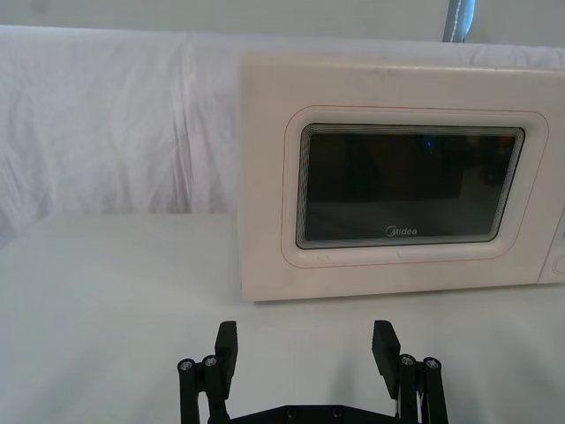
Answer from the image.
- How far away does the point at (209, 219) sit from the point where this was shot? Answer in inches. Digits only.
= 24.0
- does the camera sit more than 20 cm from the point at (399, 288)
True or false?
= True.
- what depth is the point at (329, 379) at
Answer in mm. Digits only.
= 299
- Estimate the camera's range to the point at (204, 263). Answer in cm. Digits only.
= 47.2
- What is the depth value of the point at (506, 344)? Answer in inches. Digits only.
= 13.4
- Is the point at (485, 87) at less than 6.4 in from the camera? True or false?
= False.
